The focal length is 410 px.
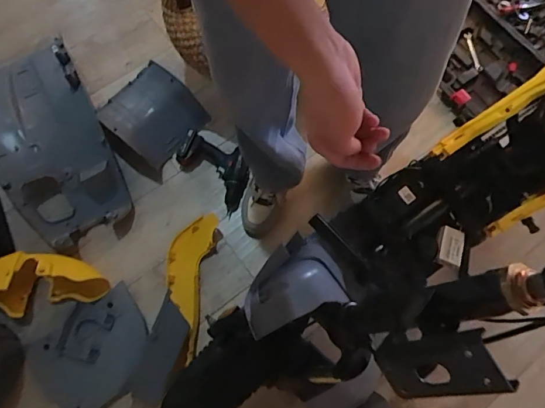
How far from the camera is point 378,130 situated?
42.5 cm

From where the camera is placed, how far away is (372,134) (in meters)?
0.424

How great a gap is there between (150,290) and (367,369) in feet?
2.223

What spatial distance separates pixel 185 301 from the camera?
1.073m

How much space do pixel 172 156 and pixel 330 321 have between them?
82.3cm

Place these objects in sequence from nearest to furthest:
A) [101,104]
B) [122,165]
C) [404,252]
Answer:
[404,252]
[122,165]
[101,104]

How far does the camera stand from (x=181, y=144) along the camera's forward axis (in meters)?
1.194

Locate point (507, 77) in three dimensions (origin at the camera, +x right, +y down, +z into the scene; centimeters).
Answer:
(74.5, -40.2, 129.4)

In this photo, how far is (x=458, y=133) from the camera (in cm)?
92.2

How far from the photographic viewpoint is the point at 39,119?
1193 mm

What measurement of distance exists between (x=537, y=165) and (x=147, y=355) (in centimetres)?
102.0

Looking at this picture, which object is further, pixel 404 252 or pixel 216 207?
pixel 216 207

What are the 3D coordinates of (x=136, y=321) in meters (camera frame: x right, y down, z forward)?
(-0.344, 0.296, 1.039)

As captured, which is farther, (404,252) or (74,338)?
(74,338)

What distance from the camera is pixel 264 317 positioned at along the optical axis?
580 mm

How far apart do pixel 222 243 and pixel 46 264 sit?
0.439 metres

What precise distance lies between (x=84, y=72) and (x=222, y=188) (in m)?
0.588

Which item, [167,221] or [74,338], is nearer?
[74,338]

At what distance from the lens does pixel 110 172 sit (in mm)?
1133

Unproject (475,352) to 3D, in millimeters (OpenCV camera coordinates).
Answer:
(147, 107, 295)

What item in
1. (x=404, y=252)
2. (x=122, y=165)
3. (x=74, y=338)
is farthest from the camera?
(x=122, y=165)

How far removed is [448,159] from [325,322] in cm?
57.7

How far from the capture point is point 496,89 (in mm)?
1292
